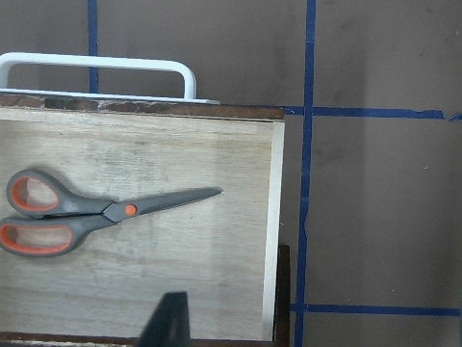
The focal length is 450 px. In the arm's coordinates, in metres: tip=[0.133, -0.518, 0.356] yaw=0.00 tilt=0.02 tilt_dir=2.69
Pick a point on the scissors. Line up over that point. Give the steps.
Scissors: pixel (62, 217)
Going straight down, the gripper lands at: (305, 159)
Error right in the image ≈ -0.216 m
Error up in the image ≈ -0.029 m
Image right, in the arm's axes = (cos(yaw), sin(yaw)) = (cos(0.00), sin(0.00)) = (1.000, 0.000)
Image up, in the arm's axes = (-sin(yaw), cos(yaw)) = (0.000, 1.000)
Move = error right · image right + error up · image up = -0.216 · (1.000, 0.000) + (-0.029) · (0.000, 1.000) = (-0.216, -0.029) m
Target = tip + move = (0.133, -0.518) + (-0.216, -0.029) = (-0.083, -0.547) m
Length of the move = √((-0.216)² + (-0.029)²) = 0.218 m
Lined up before moving (within 0.02 m)? 0.218 ≥ 0.02, so no
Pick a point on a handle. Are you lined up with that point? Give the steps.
Handle: pixel (21, 236)
Going straight down, the gripper lands at: (305, 159)
Error right in the image ≈ -0.254 m
Error up in the image ≈ -0.046 m
Image right, in the arm's axes = (cos(yaw), sin(yaw)) = (cos(0.00), sin(0.00)) = (1.000, 0.000)
Image up, in the arm's axes = (-sin(yaw), cos(yaw)) = (0.000, 1.000)
Move = error right · image right + error up · image up = -0.254 · (1.000, 0.000) + (-0.046) · (0.000, 1.000) = (-0.254, -0.046) m
Target = tip + move = (0.133, -0.518) + (-0.254, -0.046) = (-0.121, -0.564) m
Length of the move = √((-0.254)² + (-0.046)²) = 0.258 m
Lined up (within 0.02 m)? 0.258 ≥ 0.02, so no
